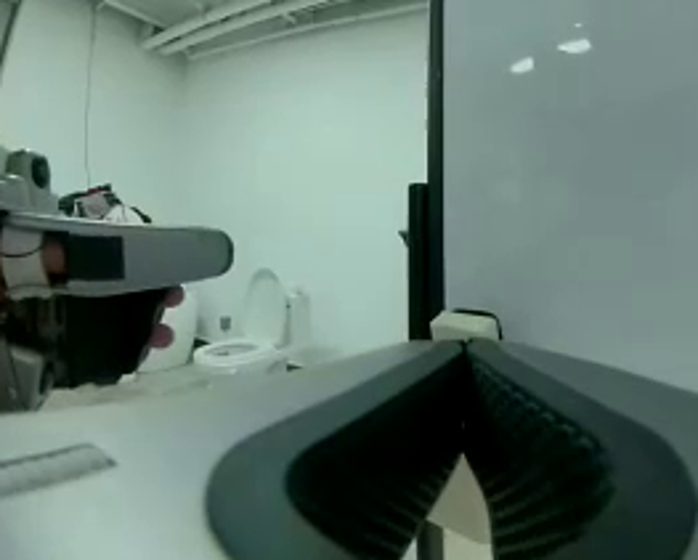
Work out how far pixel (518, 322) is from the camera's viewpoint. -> 1.1 feet
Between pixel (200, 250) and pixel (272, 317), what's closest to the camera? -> pixel (200, 250)
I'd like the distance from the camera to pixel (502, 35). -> 1.0 feet
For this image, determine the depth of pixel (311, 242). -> 9.3 feet
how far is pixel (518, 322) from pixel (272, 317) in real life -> 7.2 feet
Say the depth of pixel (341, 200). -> 8.7 feet
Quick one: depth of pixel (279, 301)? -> 7.9 feet
